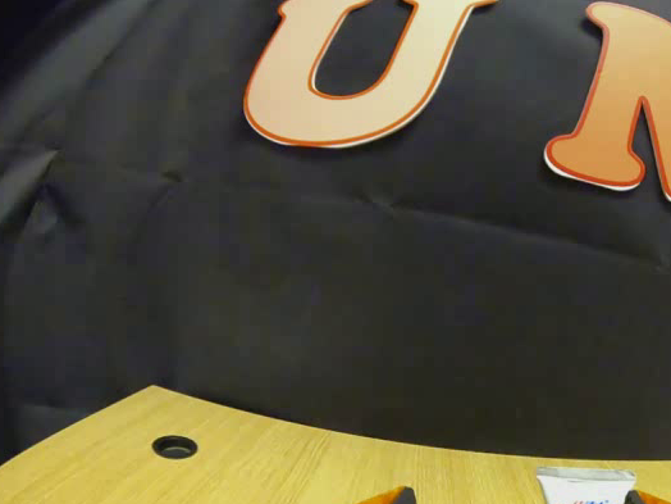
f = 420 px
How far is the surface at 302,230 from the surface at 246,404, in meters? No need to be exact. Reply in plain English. The real-world distance between the surface at 302,230 and the surface at 246,404 is approximately 0.30 m.
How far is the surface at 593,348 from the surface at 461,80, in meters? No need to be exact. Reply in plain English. The real-world distance between the surface at 593,348 and the surface at 461,80 is approximately 0.43 m.
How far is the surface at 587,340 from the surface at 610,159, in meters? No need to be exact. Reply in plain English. The real-world distance between the surface at 587,340 and the surface at 610,159 is approximately 0.26 m.
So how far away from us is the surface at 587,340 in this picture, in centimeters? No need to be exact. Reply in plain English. In camera coordinates, the surface at 587,340 has a depth of 42 cm.
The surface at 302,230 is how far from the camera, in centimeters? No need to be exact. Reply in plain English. The surface at 302,230 lies at roughly 53 cm from the camera.
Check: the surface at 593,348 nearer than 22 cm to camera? nope
